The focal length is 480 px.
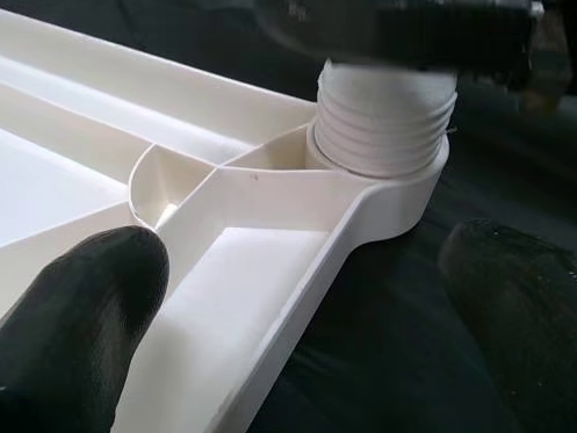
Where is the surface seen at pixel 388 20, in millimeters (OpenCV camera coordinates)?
(21, -42, 101)

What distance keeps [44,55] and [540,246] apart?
0.26 m

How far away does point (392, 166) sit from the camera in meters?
0.16

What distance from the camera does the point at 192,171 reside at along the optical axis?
0.18 meters

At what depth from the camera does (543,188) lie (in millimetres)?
212

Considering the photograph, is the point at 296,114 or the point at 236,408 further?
the point at 296,114

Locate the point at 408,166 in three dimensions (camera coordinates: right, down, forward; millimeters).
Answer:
(41, -17, 165)

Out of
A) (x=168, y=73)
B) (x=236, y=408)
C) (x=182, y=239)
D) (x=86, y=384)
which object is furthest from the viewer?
(x=168, y=73)

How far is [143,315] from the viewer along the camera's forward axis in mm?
85

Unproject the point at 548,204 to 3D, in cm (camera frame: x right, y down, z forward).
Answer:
(11.2, -0.5, 20.6)

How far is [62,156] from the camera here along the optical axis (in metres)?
0.22

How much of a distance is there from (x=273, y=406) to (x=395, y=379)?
4.0 cm

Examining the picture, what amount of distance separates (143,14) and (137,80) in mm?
138

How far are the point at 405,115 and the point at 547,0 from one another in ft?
0.16

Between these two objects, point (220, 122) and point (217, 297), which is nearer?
point (217, 297)

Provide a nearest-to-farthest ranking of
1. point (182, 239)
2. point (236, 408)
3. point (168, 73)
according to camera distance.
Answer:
point (236, 408)
point (182, 239)
point (168, 73)

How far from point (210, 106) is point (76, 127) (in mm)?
61

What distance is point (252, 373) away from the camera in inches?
5.01

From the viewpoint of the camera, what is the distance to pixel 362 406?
0.481ft

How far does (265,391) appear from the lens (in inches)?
5.57

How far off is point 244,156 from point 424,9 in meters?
0.10

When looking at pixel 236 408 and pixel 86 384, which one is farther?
pixel 236 408

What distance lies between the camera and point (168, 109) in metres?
0.23
